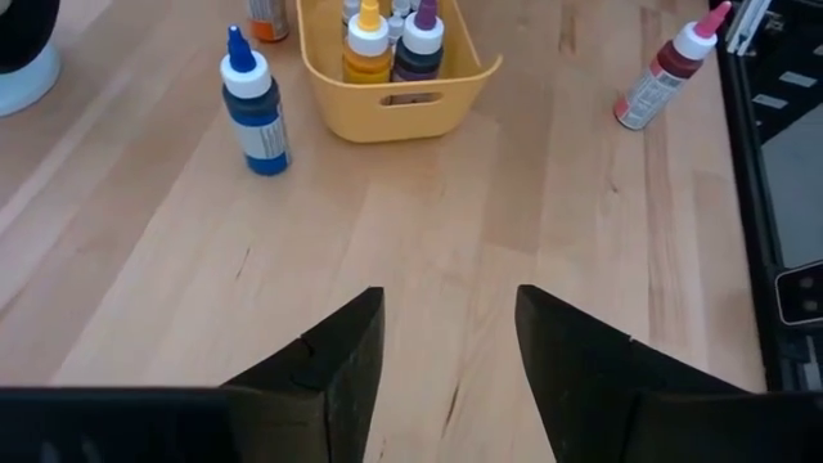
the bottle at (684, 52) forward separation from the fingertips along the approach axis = 265mm
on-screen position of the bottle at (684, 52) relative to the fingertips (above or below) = above
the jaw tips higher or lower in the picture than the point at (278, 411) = higher
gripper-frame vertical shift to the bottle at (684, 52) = up by 81mm
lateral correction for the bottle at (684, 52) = right
